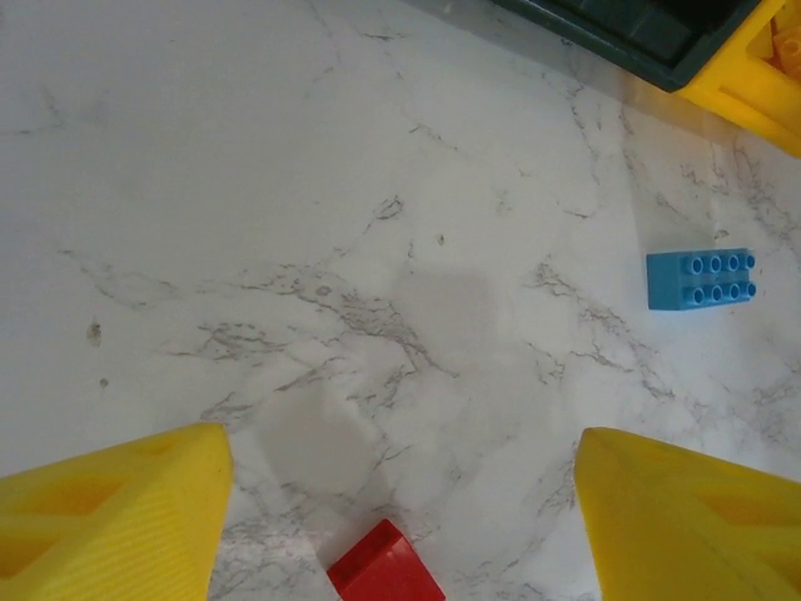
If you packed items into a bag while scanning the picture left to right, would the loose blue rectangular studded brick at column 701, row 278 go in after the small loose red brick at column 384, row 570?

Yes

If the loose blue rectangular studded brick at column 701, row 278 and the small loose red brick at column 384, row 570 traded places in a tray, with the loose blue rectangular studded brick at column 701, row 278 moving to where the small loose red brick at column 384, row 570 is, which way in the image would the loose blue rectangular studded brick at column 701, row 278 move, left or right?

Left

